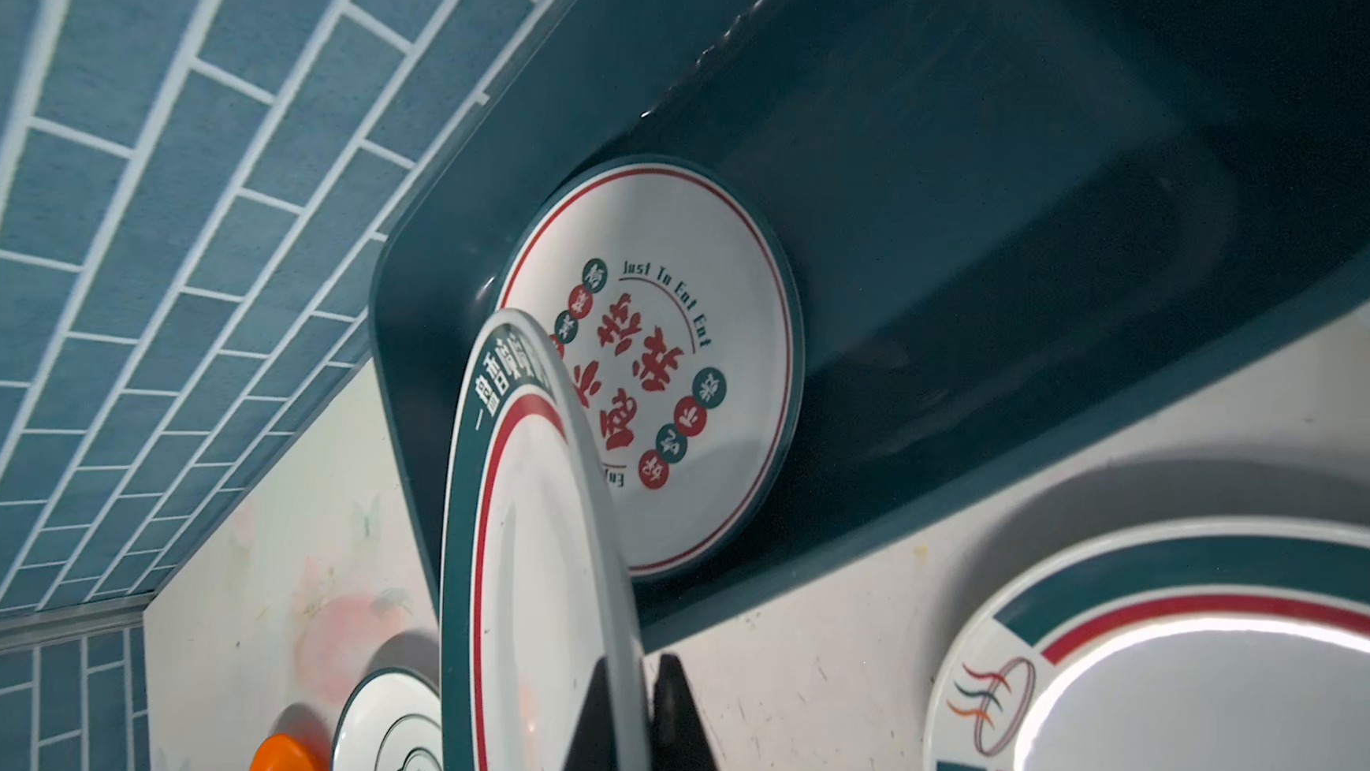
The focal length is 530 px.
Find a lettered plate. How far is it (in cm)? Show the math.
Pixel: (648, 270)
Endpoints: (588, 172), (753, 508)
Span in pixels = sqrt((753 - 588)**2 + (508 - 172)**2) = 374 px
Actual span ~ 18.2 cm
Depth = focal length * actual span / span in pixels = 530 * 18.2 / 374 = 25.8 cm
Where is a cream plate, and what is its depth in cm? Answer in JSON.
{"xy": [1152, 687], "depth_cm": 17.2}
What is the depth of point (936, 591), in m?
0.209
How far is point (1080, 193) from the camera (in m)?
0.190
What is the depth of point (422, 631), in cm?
37.9
